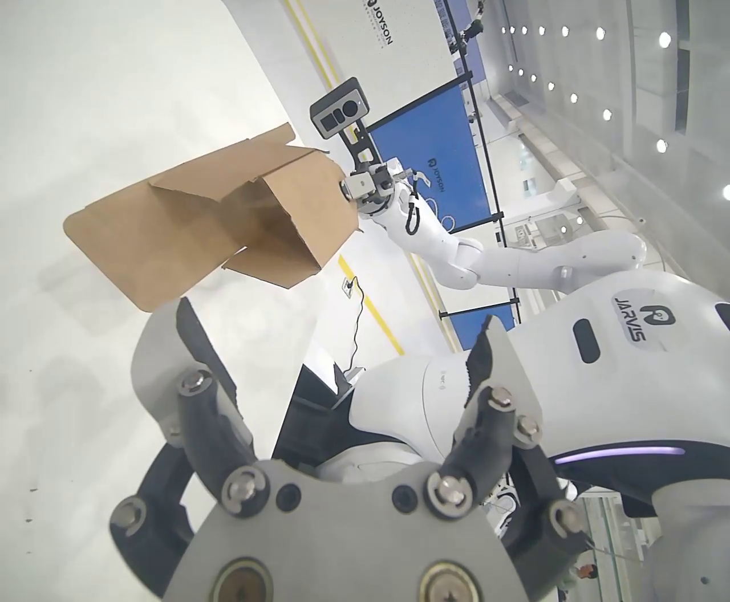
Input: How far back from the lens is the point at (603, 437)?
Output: 28.8 cm.
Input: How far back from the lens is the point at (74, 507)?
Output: 20.6 cm.
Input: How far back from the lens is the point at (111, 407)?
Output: 25.2 cm.
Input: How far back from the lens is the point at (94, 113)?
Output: 28.2 cm.
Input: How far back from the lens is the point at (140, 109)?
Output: 33.2 cm.
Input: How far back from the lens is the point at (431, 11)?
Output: 202.3 cm.
